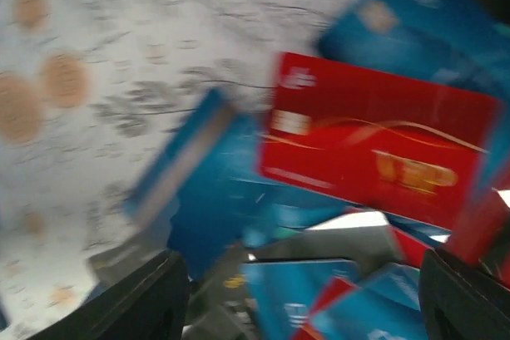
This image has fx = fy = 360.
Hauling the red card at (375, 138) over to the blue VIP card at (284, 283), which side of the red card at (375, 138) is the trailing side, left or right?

Right.

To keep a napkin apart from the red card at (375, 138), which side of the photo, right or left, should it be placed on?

Left.

